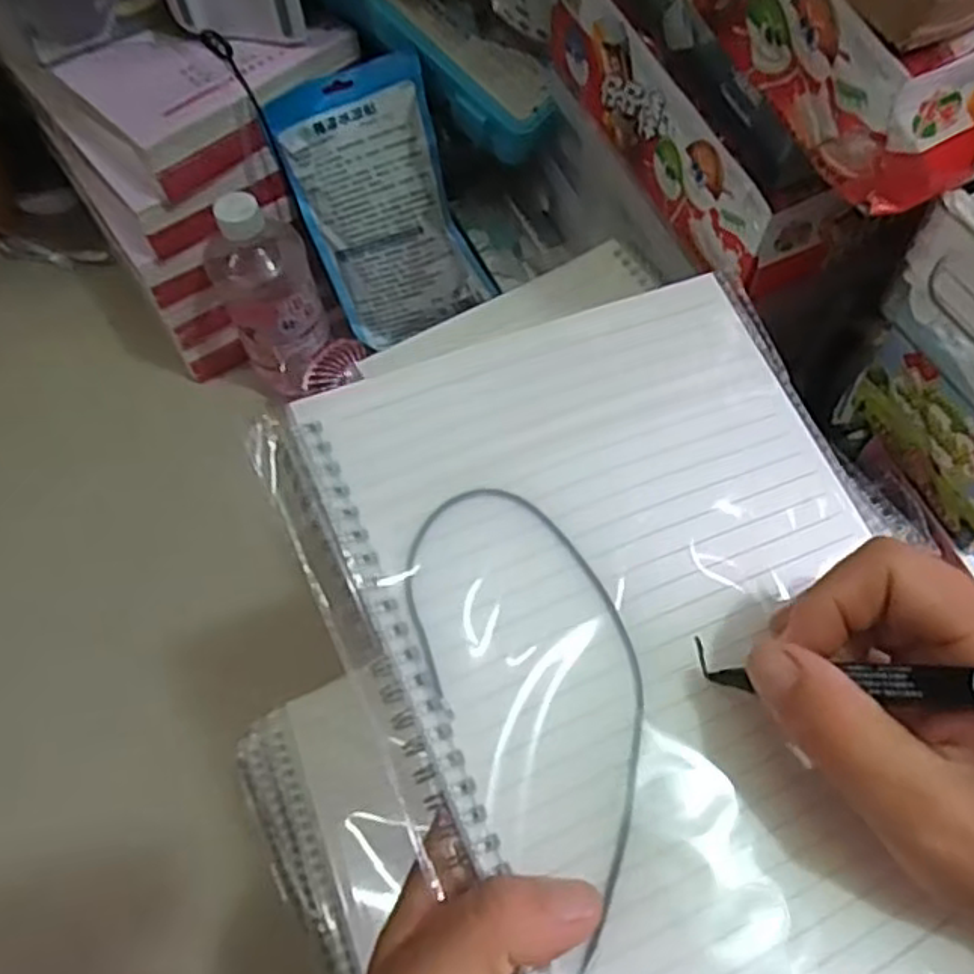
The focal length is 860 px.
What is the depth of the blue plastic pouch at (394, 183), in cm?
63.4
